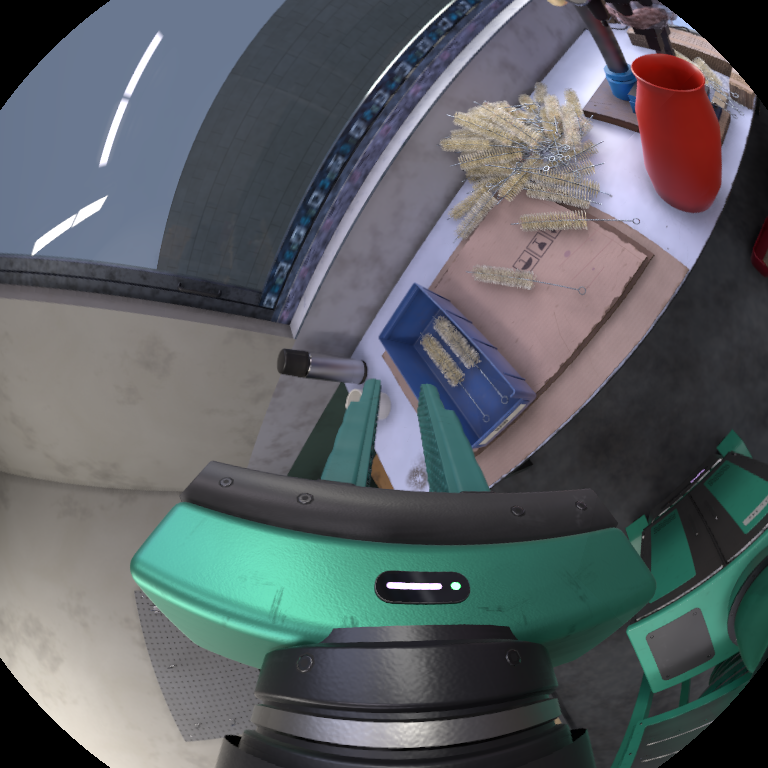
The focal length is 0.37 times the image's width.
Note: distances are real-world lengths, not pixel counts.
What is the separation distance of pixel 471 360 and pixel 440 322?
0.383 feet

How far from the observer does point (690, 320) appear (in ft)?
1.987

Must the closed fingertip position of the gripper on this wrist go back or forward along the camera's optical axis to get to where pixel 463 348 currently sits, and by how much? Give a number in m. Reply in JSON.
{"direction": "forward", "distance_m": 0.336}

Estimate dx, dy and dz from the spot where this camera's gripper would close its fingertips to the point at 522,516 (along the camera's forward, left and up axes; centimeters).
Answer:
(-14.2, -2.7, -2.7)

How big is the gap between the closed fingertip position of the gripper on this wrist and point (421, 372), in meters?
0.400

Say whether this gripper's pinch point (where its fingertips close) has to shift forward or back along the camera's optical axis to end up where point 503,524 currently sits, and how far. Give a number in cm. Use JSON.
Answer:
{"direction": "back", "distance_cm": 14.4}

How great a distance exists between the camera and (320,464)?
4.676 feet

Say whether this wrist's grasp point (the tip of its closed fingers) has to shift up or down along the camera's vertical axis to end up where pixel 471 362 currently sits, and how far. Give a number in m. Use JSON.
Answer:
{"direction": "up", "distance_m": 0.052}

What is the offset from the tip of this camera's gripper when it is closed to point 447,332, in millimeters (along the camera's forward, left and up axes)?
(363, -120, 116)

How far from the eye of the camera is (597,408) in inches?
36.25

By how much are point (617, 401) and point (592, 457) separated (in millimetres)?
248

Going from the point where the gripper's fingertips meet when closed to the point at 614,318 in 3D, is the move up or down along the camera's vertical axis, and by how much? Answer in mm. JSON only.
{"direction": "up", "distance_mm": 116}

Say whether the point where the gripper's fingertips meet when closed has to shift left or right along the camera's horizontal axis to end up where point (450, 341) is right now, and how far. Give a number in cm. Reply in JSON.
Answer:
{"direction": "right", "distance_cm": 12.2}

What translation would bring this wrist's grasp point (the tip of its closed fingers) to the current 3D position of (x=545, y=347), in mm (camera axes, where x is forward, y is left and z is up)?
(230, -270, 73)

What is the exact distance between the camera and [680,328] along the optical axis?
0.644m

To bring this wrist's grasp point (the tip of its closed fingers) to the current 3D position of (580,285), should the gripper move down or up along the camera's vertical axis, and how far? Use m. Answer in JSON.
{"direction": "up", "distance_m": 0.178}

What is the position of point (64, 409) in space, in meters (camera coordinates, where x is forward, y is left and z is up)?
(0.511, 1.074, -0.086)

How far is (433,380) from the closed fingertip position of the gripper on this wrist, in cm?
40.6

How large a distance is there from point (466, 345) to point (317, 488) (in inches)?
21.21

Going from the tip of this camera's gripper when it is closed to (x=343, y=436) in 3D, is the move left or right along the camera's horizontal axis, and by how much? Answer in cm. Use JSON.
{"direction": "left", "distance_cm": 2.9}
